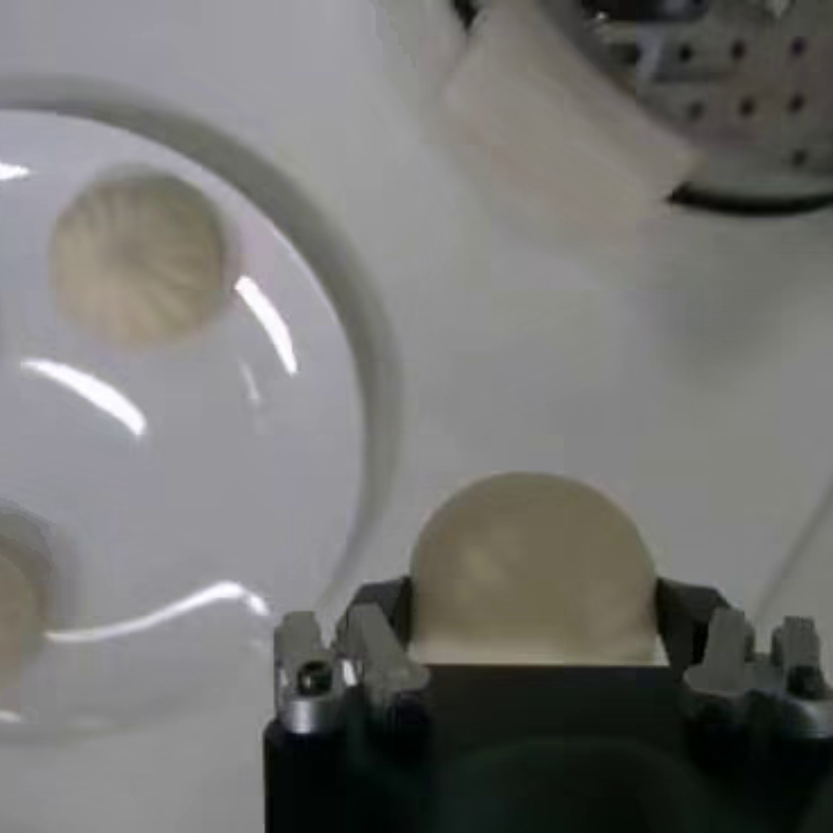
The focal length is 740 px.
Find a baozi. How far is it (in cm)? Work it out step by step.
Pixel: (533, 567)
Endpoints: (410, 569), (655, 569)
Apparent size = 655 − 410 = 245 px
True size ≈ 7.7 cm
Distance from the camera = focal length × true size / apparent size = 740 × 7.7 / 245 = 23.3 cm
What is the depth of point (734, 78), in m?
0.31
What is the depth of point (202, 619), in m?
0.42
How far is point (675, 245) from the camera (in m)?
0.47
